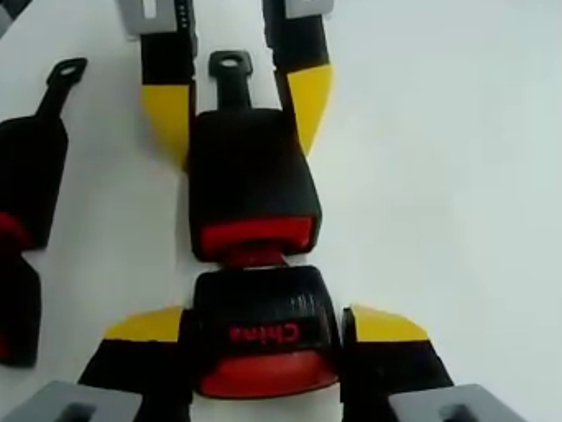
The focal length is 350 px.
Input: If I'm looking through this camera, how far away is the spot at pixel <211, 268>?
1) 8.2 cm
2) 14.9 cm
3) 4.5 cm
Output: 2)
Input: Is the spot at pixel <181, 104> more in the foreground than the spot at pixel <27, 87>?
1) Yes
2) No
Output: 1)
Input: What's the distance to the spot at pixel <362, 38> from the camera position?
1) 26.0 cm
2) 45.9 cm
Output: 1)
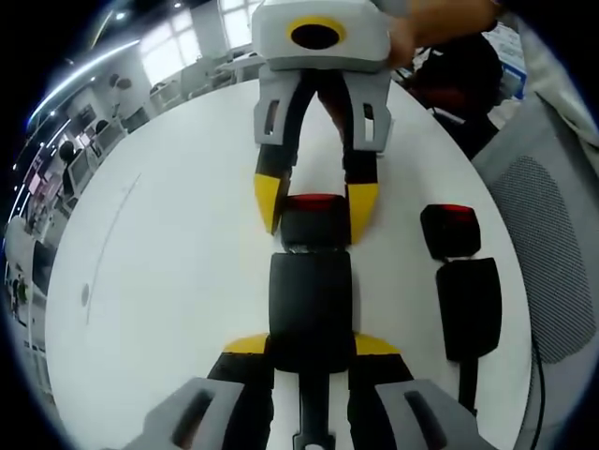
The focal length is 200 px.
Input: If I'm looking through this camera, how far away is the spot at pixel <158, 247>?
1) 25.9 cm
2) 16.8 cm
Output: 2)
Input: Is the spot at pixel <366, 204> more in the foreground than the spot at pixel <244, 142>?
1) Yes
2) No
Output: 1)
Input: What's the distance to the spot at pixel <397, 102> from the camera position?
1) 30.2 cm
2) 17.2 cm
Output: 1)
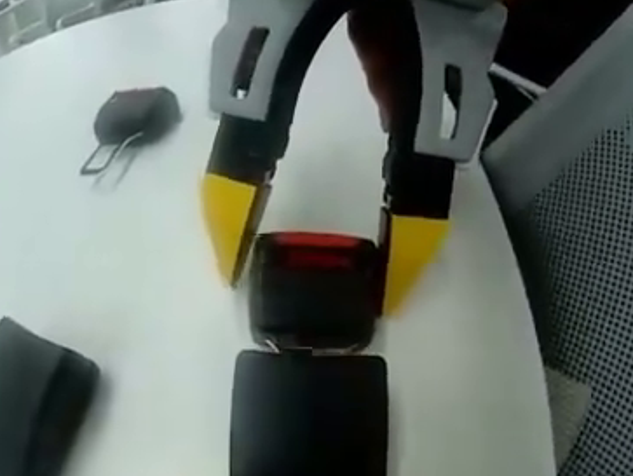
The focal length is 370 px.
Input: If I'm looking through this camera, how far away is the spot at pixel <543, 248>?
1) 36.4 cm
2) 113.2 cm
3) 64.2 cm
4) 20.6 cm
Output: 4)
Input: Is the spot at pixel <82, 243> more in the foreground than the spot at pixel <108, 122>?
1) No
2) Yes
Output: 2)
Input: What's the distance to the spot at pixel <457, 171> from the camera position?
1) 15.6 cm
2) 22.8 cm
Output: 2)
